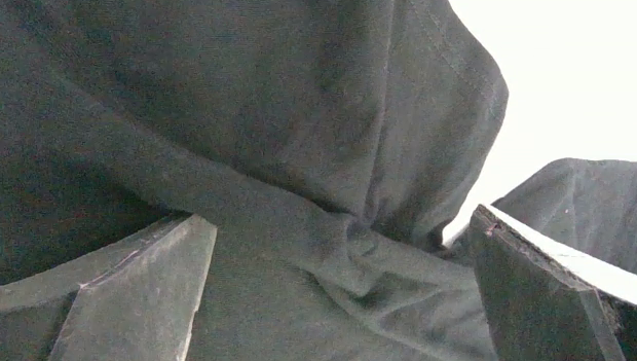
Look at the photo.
### what is distance of the point at [272, 55] to the camera
In inches, please. No need to be exact. Leave out the unit.
6

### Of the two, the point at [189, 87] and the point at [403, 150], which one is farther back?
point at [403, 150]

### If I drew a straight line from the point at [189, 87] to the point at [403, 150], how long would it be in inches? No need to be exact. Leave out the unit.
4

### ok so the point at [524, 357] and the point at [248, 332], which one is further away from the camera in this shot
point at [248, 332]

